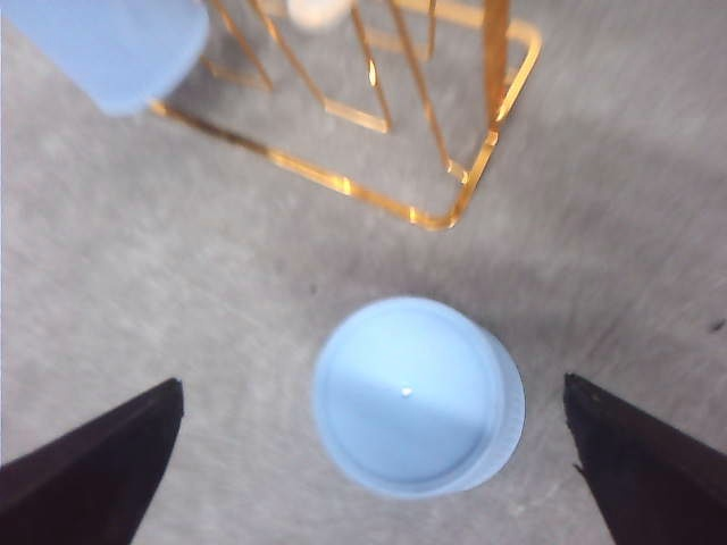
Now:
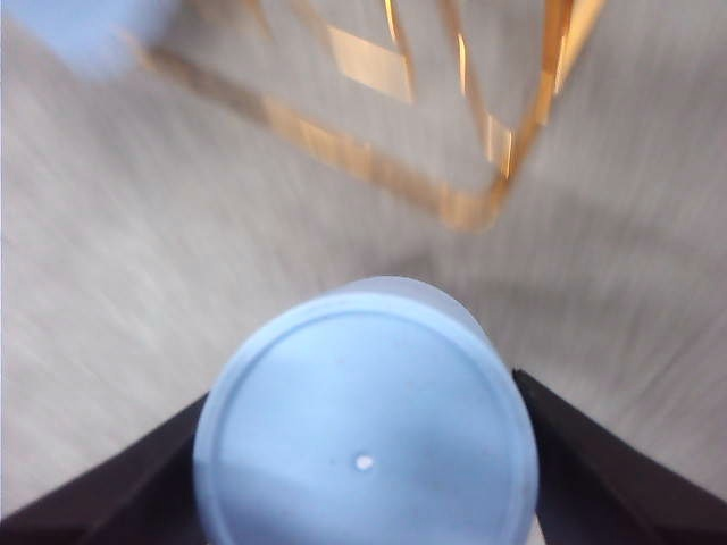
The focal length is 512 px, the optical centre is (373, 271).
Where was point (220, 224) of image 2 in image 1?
[222, 235]
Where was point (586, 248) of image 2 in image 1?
[532, 244]
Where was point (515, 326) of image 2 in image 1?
[477, 310]
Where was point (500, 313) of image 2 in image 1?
[464, 300]
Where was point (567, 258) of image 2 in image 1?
[517, 253]
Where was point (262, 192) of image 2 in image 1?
[260, 208]
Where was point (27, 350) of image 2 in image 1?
[33, 352]
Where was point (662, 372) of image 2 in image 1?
[600, 342]
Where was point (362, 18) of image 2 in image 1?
[347, 72]
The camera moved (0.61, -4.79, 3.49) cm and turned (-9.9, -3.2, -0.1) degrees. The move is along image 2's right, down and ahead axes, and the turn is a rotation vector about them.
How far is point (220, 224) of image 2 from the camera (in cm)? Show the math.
Same point in image 1: (222, 235)
Lens distortion: small
Corrected for the turn = (222, 235) rotated by (9.9, 3.2, 0.1) degrees = (249, 145)
Parallax in y = 145 − 224 = -79 px
Pixels from centre = 145 − 271 = -126 px
Depth = (focal length × move down − pixels from centre × move ahead) ÷ parallax = (512 × (-4.79) − (-126) × 3.49) ÷ (-79) = (-2452.48 − (-439.74)) ÷ (-79) = -2012.74 ÷ (-79) = 25.5 cm
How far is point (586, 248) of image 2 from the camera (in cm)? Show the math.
Same point in image 1: (532, 244)
Lens distortion: small
Corrected for the turn = (532, 244) rotated by (9.9, 3.2, 0.1) degrees = (569, 152)
Parallax in y = 152 − 248 = -96 px
Pixels from centre = 152 − 271 = -119 px
Depth = (focal length × move down − pixels from centre × move ahead) ÷ parallax = (512 × (-4.79) − (-119) × 3.49) ÷ (-96) = (-2452.48 − (-415.31)) ÷ (-96) = -2037.17 ÷ (-96) = 21.2 cm
